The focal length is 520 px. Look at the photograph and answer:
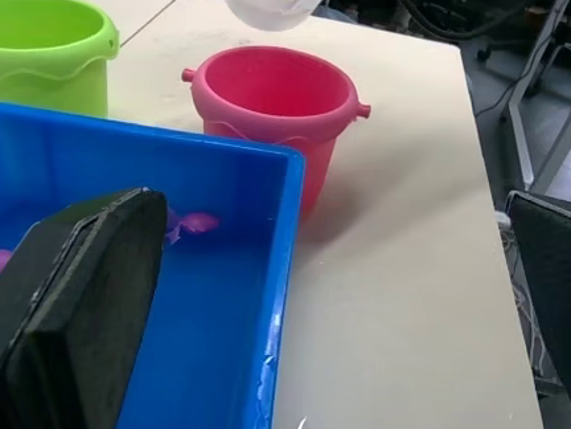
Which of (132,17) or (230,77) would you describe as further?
(132,17)

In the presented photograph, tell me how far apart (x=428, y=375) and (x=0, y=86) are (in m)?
0.327

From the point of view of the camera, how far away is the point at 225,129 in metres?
0.339

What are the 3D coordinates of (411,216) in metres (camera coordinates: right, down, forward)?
(0.100, 0.002, 0.412)

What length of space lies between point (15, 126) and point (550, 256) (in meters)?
0.315

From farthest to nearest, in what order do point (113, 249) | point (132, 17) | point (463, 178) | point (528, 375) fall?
point (132, 17), point (463, 178), point (528, 375), point (113, 249)

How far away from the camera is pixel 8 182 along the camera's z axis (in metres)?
0.328

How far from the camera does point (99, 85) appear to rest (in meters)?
0.384

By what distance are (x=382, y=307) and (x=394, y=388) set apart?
0.057 metres

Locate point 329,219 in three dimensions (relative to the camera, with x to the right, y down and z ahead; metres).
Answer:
(0.033, 0.003, 0.395)

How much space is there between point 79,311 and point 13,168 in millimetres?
303

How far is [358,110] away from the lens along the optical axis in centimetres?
37.4

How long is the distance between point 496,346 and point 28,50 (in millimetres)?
351

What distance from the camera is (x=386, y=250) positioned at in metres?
0.378

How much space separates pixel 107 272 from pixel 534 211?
0.230 feet

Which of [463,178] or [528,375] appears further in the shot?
[463,178]

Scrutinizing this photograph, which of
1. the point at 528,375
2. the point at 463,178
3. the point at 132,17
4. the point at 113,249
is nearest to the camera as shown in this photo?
the point at 113,249

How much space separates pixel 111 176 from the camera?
33.1 centimetres

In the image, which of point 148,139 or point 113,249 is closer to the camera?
point 113,249

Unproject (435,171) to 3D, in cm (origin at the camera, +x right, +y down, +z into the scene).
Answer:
(13.6, -3.9, 46.6)

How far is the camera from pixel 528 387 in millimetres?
304

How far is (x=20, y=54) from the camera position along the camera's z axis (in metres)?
0.334

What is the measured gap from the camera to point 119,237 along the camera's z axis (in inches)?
2.99
